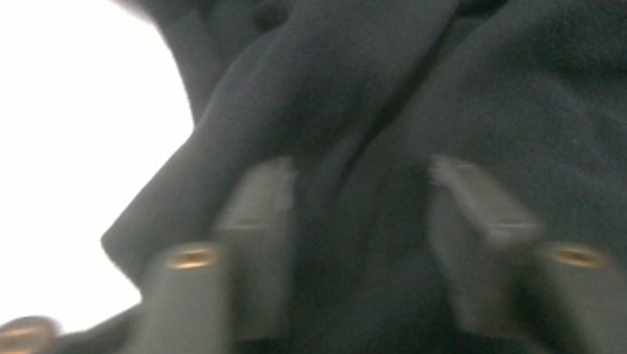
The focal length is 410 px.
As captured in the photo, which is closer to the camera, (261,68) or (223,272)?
(223,272)

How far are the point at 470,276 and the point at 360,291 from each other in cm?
2.9

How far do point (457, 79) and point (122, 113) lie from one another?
0.385ft

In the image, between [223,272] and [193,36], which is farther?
[193,36]

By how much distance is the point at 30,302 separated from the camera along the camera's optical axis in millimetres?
118

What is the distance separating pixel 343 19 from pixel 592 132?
82 millimetres

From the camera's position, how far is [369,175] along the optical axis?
0.379 ft

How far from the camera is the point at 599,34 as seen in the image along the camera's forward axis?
0.128 m

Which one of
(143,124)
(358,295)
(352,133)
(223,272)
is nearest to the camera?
(223,272)

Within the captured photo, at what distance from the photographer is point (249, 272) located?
74 mm

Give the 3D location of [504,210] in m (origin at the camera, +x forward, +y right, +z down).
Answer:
(0.077, 0.037, 0.006)

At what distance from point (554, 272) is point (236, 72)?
0.092 m

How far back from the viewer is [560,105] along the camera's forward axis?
123 millimetres

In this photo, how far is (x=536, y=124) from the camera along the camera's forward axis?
0.395 feet

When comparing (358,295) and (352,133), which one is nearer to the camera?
(358,295)

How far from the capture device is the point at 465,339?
0.300 feet

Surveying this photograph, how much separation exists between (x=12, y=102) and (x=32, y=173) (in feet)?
0.112

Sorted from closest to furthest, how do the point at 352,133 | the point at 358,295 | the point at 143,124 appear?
the point at 358,295
the point at 352,133
the point at 143,124

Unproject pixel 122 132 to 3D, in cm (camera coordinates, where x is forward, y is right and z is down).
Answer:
(14.5, -6.8, -1.6)

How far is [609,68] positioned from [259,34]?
0.119 meters

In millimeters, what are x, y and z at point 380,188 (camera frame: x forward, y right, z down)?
(113, 19, 3)

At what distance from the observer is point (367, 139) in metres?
0.120

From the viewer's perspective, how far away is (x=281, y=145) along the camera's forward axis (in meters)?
0.106
